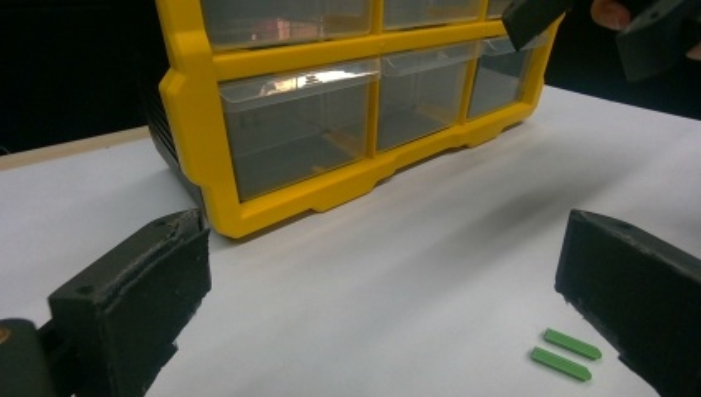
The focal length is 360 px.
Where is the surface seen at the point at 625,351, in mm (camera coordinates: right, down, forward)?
(52, 29, 67)

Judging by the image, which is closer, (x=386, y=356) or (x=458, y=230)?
(x=386, y=356)

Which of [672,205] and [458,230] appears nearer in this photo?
[458,230]

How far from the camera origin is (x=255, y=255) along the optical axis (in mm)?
239

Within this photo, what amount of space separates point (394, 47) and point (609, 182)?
9.25 inches

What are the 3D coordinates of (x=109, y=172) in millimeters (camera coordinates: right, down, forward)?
(-216, -23, 320)

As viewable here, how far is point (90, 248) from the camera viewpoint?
9.46 inches

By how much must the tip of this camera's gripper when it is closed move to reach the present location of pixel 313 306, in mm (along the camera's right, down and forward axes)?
(-31, 55, 92)

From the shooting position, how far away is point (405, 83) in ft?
0.956

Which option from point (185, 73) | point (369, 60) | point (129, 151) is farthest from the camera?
point (129, 151)

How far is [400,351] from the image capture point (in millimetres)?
184

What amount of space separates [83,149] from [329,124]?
0.889ft

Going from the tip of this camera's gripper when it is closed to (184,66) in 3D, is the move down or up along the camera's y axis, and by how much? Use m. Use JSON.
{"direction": "up", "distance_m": 0.071}

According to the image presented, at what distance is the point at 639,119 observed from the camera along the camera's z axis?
447mm

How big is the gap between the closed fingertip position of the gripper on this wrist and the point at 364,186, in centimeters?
18.2

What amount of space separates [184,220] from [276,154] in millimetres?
172

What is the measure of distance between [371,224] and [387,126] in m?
0.086

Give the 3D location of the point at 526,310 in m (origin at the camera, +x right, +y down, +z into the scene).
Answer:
(0.102, 0.064, 0.206)

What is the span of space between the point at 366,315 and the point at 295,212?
0.094 m

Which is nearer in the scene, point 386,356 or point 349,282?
point 386,356

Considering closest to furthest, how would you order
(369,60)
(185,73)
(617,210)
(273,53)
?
(185,73)
(273,53)
(369,60)
(617,210)

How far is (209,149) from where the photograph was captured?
197 mm

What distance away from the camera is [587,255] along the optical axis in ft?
0.242

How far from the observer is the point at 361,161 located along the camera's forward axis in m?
0.295

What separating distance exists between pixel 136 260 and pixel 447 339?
0.167 meters

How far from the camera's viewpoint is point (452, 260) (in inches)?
9.40

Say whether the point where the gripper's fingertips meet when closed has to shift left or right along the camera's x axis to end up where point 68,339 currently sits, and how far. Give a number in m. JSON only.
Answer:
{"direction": "left", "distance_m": 0.053}
